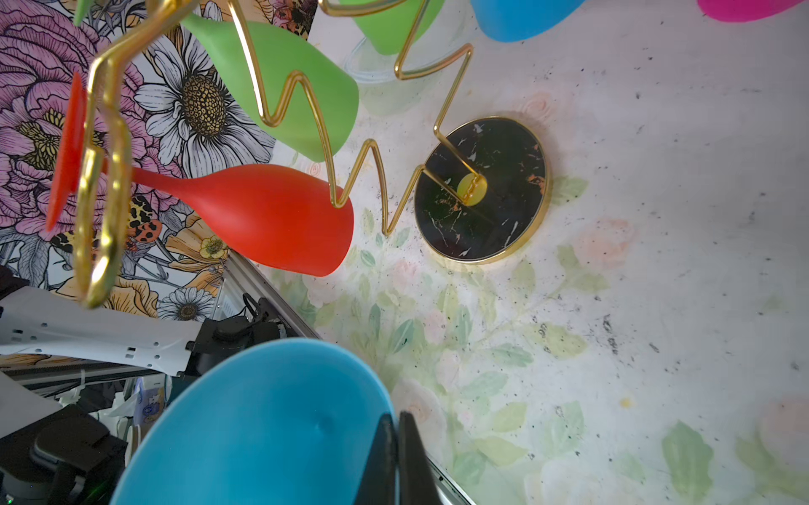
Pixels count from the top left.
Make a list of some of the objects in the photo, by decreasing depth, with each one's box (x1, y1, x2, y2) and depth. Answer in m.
green plastic wine glass: [340, 0, 444, 55]; 0.221 m
green plastic wine glass: [182, 15, 359, 162]; 0.216 m

